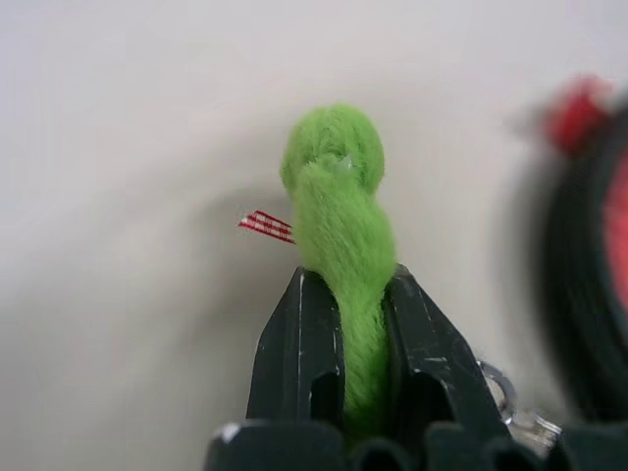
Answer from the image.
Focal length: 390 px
Question: Which lies at the greater depth: pixel (x=312, y=366) or pixel (x=188, y=267)?
Answer: pixel (x=188, y=267)

Question: Which lies at the greater depth: pixel (x=379, y=279) or pixel (x=284, y=173)?
Answer: pixel (x=284, y=173)

Question: Which lies at the greater depth: pixel (x=172, y=357) or pixel (x=272, y=318)?
Answer: pixel (x=172, y=357)

Question: So how far away from us is pixel (x=609, y=400) in this picture, in inches?
Answer: roughly 3.7 inches

Question: how far pixel (x=379, y=279) from pixel (x=312, y=366)
Answer in inches.
Answer: roughly 0.9 inches

